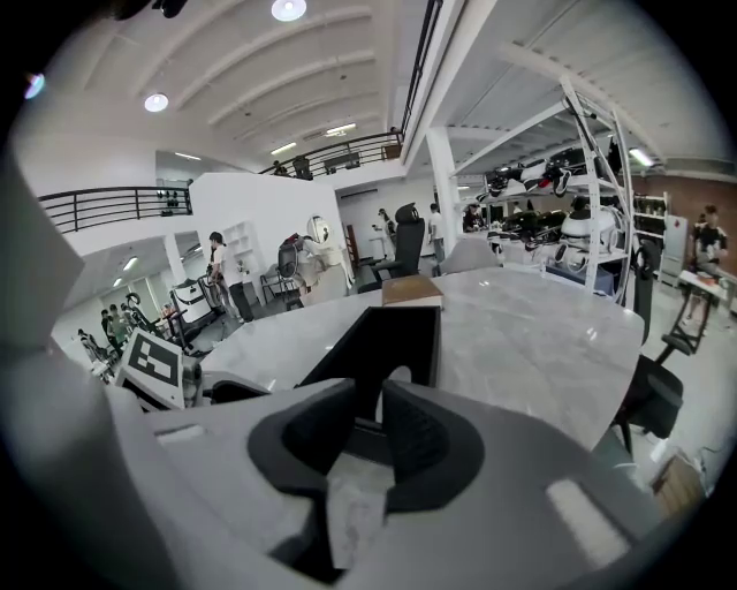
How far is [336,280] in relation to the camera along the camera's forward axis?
1.084 meters

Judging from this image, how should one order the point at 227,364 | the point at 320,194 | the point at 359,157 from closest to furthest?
the point at 227,364
the point at 320,194
the point at 359,157

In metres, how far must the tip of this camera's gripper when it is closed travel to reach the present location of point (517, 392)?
0.240

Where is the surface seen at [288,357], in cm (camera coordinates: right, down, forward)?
(-18.9, 15.2, 37.5)

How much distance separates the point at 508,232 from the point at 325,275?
1605 mm

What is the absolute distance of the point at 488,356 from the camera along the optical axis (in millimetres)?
255

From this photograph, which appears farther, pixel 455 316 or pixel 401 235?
pixel 401 235

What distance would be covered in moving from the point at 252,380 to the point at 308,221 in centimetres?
360.1

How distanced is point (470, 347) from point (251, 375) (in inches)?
18.28

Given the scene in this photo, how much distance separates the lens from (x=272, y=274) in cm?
363.7

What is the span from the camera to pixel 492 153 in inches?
46.04

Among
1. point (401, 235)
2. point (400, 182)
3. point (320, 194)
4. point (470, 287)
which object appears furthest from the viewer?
point (400, 182)

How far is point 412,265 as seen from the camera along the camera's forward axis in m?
1.402

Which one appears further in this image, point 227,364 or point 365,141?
point 365,141

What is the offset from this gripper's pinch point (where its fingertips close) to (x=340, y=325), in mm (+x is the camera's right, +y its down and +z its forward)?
(-73, 37, 376)

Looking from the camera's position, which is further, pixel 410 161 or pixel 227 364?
pixel 410 161

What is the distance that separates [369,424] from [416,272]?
139.1 centimetres

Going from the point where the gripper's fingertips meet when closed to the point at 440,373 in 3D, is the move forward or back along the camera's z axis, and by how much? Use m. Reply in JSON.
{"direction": "forward", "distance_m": 0.148}

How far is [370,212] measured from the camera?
5395 millimetres

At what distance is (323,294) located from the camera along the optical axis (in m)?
1.189

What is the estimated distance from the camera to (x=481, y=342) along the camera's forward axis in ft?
0.960

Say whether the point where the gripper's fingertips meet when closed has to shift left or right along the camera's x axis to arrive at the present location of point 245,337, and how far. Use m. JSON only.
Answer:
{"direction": "left", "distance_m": 0.420}

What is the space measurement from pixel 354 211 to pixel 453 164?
151.37 inches

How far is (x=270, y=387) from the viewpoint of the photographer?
0.289m

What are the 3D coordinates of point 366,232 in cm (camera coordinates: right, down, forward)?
(-6.4, -205.9, 563.0)

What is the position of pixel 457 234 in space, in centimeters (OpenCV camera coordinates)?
(133.2, -88.4, 235.9)

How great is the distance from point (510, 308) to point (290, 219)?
389.0 cm
